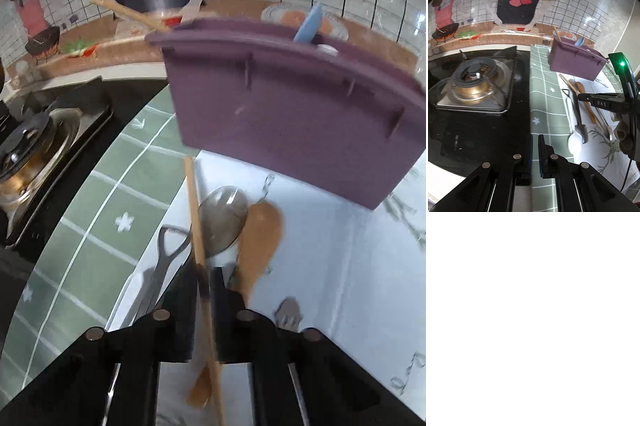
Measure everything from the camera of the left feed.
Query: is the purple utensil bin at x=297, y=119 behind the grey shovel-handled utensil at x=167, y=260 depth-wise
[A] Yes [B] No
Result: [B] No
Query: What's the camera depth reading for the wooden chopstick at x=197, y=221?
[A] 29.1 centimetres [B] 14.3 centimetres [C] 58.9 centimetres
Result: [B] 14.3 centimetres
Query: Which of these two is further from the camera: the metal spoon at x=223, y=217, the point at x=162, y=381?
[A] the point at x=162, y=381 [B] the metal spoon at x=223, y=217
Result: [B] the metal spoon at x=223, y=217
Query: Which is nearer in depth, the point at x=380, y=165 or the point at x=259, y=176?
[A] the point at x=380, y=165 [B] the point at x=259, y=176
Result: [A] the point at x=380, y=165
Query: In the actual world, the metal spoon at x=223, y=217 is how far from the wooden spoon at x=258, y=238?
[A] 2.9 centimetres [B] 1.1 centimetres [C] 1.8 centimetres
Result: [A] 2.9 centimetres
